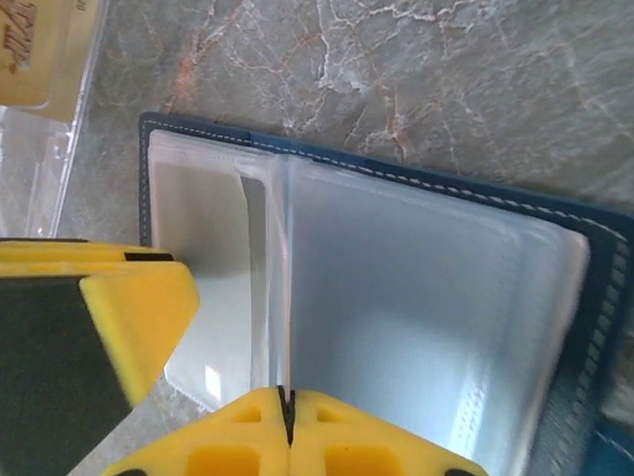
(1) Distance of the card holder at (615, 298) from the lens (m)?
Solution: 0.091 m
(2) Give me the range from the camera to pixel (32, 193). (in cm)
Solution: 26.8 cm
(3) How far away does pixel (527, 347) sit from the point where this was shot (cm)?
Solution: 10.3 cm
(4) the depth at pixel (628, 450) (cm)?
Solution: 9.5 cm
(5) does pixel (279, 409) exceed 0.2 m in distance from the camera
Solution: no
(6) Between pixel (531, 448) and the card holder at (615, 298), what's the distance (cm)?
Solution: 3.8 cm
